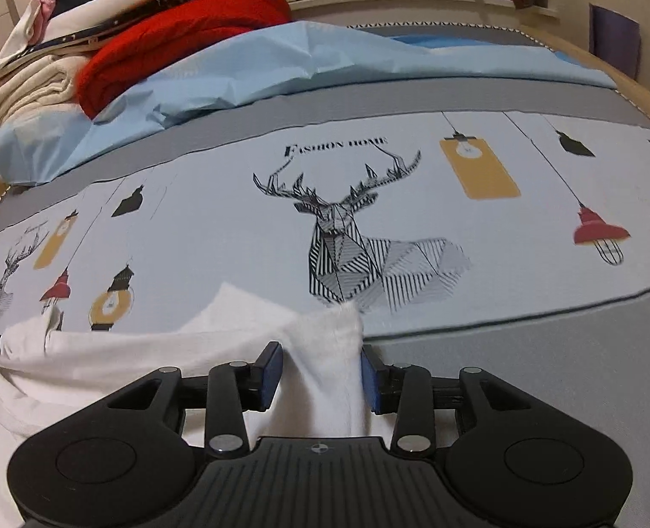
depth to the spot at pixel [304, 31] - 0.475 m
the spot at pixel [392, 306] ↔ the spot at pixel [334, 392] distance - 0.087 m
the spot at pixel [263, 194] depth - 0.325 m
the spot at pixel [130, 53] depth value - 0.499 m
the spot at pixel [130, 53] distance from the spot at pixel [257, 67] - 0.322 m
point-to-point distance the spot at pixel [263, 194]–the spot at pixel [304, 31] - 0.388 m
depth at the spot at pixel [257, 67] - 0.514 m
